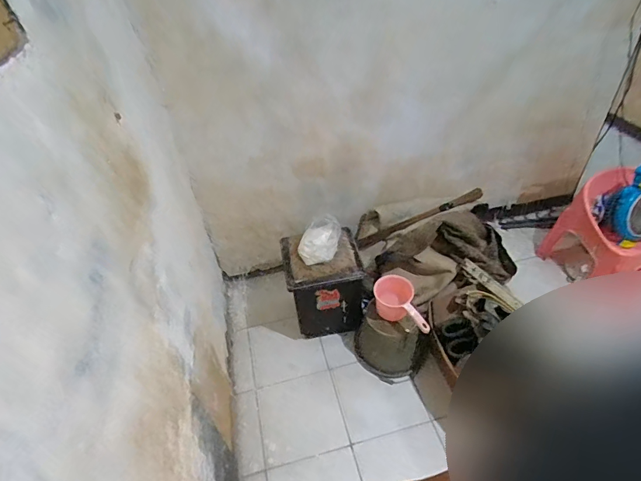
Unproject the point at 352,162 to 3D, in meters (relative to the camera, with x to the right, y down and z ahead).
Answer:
(0.128, -0.313, 1.579)

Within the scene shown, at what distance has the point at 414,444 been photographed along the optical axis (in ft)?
4.386

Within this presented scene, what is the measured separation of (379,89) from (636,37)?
4.000 ft

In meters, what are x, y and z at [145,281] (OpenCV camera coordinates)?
(-0.358, 0.084, 0.804)

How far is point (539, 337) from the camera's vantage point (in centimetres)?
116.8

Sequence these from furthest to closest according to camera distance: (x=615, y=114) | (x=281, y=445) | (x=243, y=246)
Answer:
(x=615, y=114), (x=243, y=246), (x=281, y=445)

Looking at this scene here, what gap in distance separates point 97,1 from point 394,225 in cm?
125.7

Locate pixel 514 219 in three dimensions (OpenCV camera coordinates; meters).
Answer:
(1.015, -0.112, 2.060)

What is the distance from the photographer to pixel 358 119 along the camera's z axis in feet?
4.915

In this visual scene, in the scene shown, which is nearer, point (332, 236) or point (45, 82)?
point (45, 82)

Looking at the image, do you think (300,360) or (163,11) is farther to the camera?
(300,360)

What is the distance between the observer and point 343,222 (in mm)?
1768

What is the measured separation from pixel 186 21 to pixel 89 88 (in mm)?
585

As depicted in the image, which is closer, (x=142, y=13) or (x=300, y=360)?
(x=142, y=13)

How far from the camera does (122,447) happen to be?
0.570m

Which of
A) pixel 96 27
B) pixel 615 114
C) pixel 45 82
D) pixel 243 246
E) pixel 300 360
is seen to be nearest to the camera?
pixel 45 82

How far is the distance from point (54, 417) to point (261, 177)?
123.5cm

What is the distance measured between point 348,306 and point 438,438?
0.537m

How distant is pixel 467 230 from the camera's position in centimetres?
155.7

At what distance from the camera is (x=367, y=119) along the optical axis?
1.505 metres

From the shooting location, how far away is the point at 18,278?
16.58 inches

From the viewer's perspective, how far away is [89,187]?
62.8cm

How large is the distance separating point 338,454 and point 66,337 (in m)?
1.083
